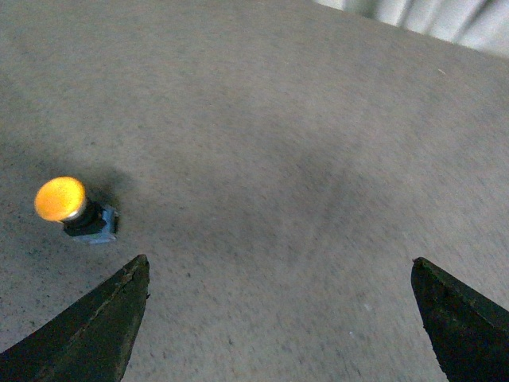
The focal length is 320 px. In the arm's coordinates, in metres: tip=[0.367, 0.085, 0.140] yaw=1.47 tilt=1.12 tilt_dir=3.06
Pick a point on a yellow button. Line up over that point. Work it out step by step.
Yellow button: at (60, 198)
Spot straight below the gripper: (269, 352)
Error right in the picture ≈ -0.162 m
Error up in the picture ≈ 0.096 m
Picture right, in the arm's axes = (cos(yaw), sin(yaw)) = (cos(1.47), sin(1.47)) = (0.101, 0.995)
Picture up, in the arm's axes = (-sin(yaw), cos(yaw)) = (-0.995, 0.101)
Move = error right × picture right + error up × picture up = -0.162 × (0.101, 0.995) + 0.096 × (-0.995, 0.101) = (-0.112, -0.151) m
Target = tip + move = (0.367, 0.085) + (-0.112, -0.151) = (0.255, -0.066) m
Length of the move = √((-0.112)² + (-0.151)²) = 0.188 m
Lined up already (within 0.02 m)? 0.188 ≥ 0.02, so no
